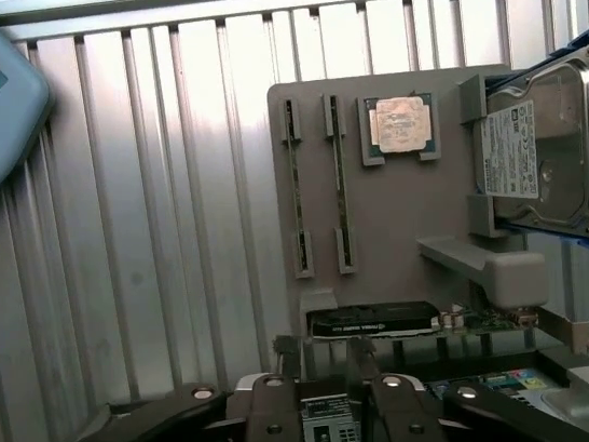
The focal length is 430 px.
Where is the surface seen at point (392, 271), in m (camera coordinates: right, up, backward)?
(0.084, -0.043, -0.363)

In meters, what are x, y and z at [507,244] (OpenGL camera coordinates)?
(0.185, -0.021, -0.365)

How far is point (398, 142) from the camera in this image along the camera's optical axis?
34.2 centimetres

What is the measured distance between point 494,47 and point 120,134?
0.331 m

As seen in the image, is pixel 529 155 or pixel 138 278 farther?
pixel 138 278

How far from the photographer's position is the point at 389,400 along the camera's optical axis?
9.5cm

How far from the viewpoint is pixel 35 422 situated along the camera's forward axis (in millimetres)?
383

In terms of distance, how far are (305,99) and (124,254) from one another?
205 mm

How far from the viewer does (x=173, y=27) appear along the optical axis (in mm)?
362

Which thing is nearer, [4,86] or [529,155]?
[529,155]

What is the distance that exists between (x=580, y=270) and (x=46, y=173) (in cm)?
48.2

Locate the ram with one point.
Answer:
(338,182)

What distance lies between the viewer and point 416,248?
362 mm

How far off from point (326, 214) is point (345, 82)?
0.111 metres

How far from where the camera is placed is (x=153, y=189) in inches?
14.52

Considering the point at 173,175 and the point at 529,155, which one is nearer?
the point at 529,155

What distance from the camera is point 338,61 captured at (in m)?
0.360

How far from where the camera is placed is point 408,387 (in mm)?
102
